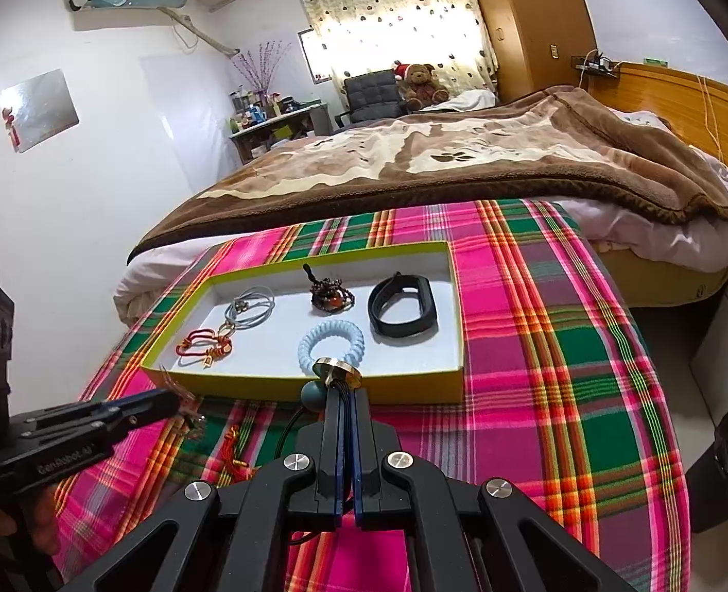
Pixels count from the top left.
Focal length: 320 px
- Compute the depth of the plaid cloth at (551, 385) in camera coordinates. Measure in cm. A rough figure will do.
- Close to 17 centimeters.
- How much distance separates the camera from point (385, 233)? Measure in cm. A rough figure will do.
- It's about 39 centimeters away.
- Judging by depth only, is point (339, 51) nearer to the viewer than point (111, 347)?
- Nope
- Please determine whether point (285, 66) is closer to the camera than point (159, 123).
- Nope
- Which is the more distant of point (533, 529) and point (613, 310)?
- Point (613, 310) is farther.
